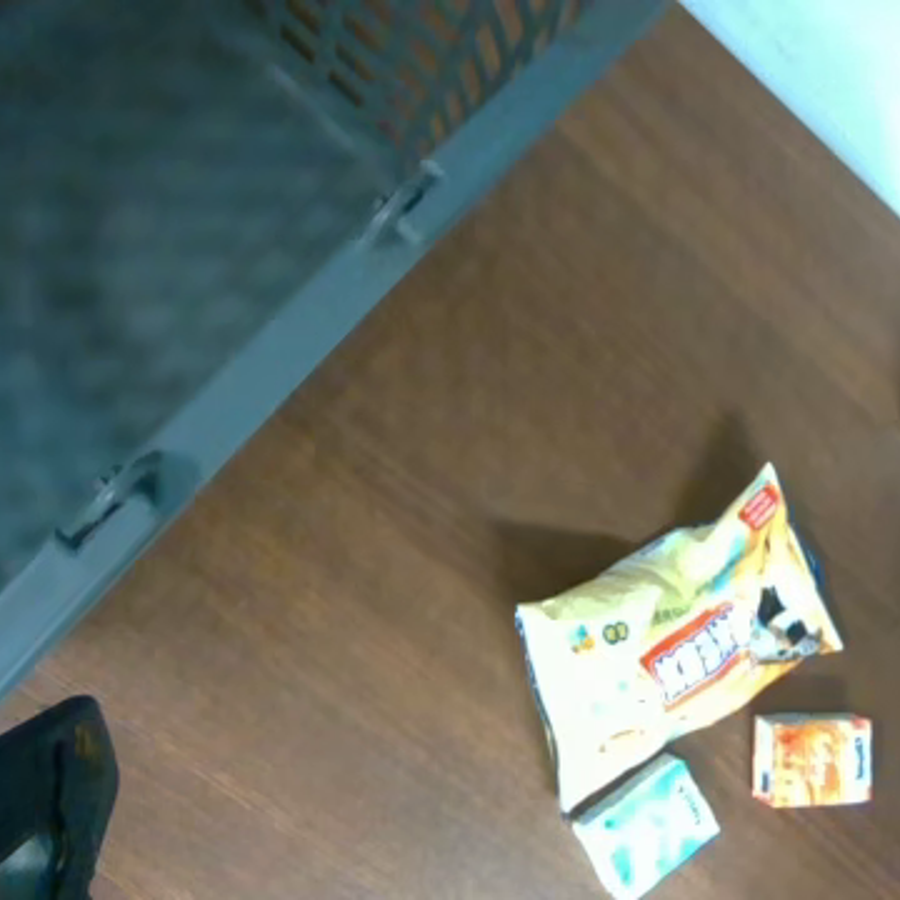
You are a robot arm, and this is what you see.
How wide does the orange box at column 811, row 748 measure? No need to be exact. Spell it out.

Six centimetres

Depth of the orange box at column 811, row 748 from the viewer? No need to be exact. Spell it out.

Fifty-two centimetres

